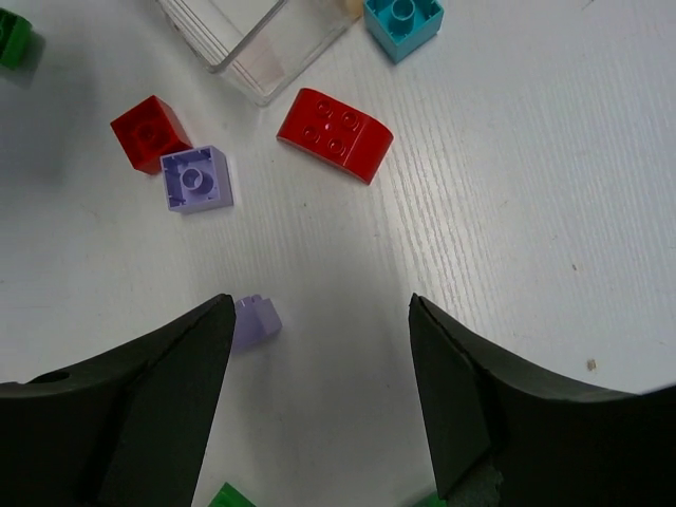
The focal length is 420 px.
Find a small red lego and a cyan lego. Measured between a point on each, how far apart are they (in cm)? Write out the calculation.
Small red lego: at (322, 126), depth ≈ 23.0 cm
Cyan lego: at (402, 25), depth ≈ 22.8 cm
Offset in the image plane ≈ 7.1 cm
Depth offset = 23.0 - 22.8 = 0.2 cm
Distance = √(offset in the image plane² + depth offset²) = √(7.1² + 0.2²) = 7.1 cm
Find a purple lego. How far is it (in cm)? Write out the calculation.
Position in the image: (195, 174)
Edges: (164, 185), (228, 174)
Size in the image = √((228 - 164)² + (185 - 174)²) = 65 px
Physical size ≈ 3.6 cm
Depth = focal length · physical size / size in the image = 420 · 3.6 / 65 = 23.3 cm
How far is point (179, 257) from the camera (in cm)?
25.7
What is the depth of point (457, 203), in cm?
23.9
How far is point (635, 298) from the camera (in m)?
0.228
